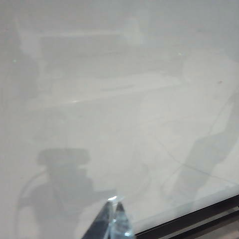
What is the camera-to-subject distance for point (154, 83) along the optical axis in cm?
41.2

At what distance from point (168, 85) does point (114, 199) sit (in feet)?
1.032

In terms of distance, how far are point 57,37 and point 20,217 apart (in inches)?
14.97

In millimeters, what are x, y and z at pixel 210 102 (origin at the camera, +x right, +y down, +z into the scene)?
(199, -38, 483)

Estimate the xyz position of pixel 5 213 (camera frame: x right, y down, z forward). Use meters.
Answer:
(-0.227, 0.190, 0.473)

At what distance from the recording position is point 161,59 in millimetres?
391

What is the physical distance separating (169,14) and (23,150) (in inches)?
13.14

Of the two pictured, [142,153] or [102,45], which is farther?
[142,153]

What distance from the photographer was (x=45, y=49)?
0.331 m

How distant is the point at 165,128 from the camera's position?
1.588 ft

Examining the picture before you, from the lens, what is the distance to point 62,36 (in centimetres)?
32.7

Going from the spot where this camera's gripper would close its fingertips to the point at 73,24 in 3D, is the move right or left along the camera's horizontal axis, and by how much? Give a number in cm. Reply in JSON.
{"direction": "left", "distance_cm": 6.1}

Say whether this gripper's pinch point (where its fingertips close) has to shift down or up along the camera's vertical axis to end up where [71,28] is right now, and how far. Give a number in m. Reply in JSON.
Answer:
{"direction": "up", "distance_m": 0.166}

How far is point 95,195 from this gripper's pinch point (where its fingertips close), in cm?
46.1

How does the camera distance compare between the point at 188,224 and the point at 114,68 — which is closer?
the point at 114,68

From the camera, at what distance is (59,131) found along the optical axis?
0.409 meters

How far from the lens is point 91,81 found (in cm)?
37.6

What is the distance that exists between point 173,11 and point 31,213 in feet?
1.574

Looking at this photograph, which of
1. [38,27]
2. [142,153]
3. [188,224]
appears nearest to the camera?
[38,27]

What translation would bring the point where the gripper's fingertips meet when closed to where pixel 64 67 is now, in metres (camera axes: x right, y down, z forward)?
(-0.081, -0.117, 0.256)

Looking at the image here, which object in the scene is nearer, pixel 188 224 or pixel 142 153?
pixel 142 153

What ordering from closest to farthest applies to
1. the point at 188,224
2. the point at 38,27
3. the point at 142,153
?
the point at 38,27, the point at 142,153, the point at 188,224

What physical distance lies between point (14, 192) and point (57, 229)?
16.7 cm

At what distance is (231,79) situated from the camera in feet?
1.529

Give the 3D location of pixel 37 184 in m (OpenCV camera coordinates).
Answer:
(-0.161, 0.127, 0.458)

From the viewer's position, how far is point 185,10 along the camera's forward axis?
0.355 meters

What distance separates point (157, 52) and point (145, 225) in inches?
20.82
